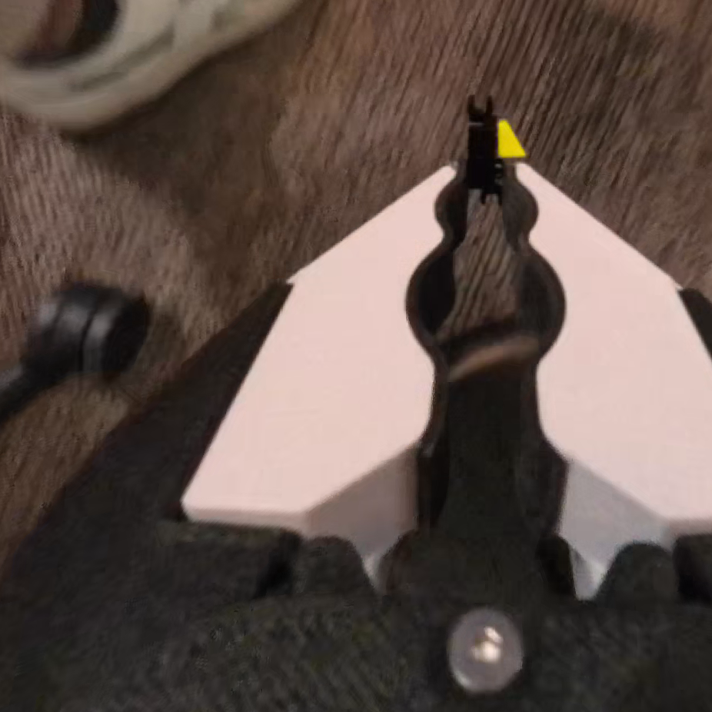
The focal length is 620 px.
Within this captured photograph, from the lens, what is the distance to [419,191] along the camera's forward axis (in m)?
0.113

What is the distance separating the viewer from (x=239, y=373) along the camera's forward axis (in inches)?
3.42

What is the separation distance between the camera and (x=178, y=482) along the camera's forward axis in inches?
3.02

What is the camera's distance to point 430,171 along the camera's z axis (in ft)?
1.439

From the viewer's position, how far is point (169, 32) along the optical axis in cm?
38.7

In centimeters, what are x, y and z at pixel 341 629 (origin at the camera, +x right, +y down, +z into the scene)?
(0.0, 2.1, 5.9)

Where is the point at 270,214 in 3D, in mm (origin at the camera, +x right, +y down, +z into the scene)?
(-59, -109, 462)

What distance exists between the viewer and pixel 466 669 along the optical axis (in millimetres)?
56

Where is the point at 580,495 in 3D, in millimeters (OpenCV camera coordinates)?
(26, 15, 71)

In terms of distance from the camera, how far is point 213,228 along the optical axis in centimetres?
46.9

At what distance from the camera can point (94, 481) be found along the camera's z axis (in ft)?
0.257

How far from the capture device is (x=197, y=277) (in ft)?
1.565
